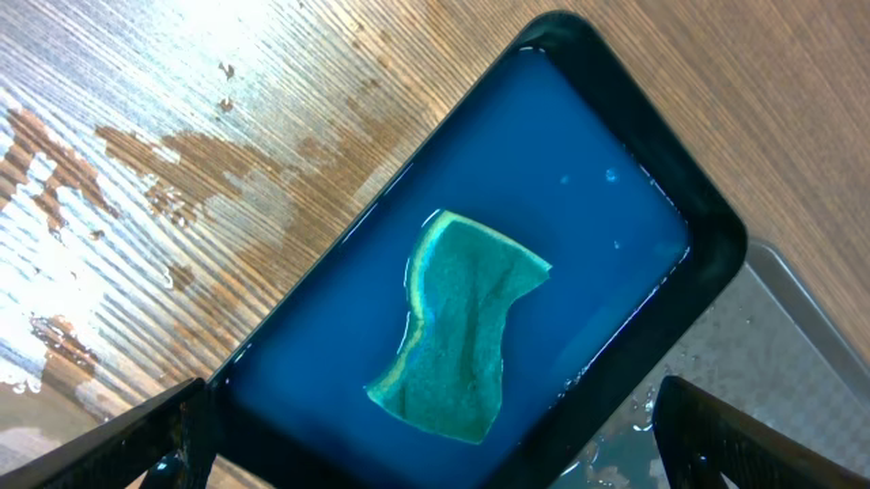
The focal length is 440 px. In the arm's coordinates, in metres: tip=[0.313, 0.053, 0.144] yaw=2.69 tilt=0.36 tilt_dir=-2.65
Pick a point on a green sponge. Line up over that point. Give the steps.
Green sponge: pixel (472, 270)
Where the gripper would land: (372, 262)
Offset right in the picture ≈ 0.049 m
Offset up in the picture ≈ -0.001 m
Picture right, in the arm's axes = (cos(yaw), sin(yaw)) = (cos(2.69), sin(2.69)) = (-0.900, 0.436)
Picture up, in the arm's axes = (-sin(yaw), cos(yaw)) = (-0.436, -0.900)
Move = offset right · picture right + offset up · picture up = 0.049 · (-0.900, 0.436) + (-0.001) · (-0.436, -0.900) = (-0.044, 0.022) m
Target = tip + move = (0.313, 0.053) + (-0.044, 0.022) = (0.269, 0.075) m
Distance to move = √((-0.044)² + 0.022²) = 0.049 m
Lined up before the move (within 0.02 m)? 0.049 ≥ 0.02, so no
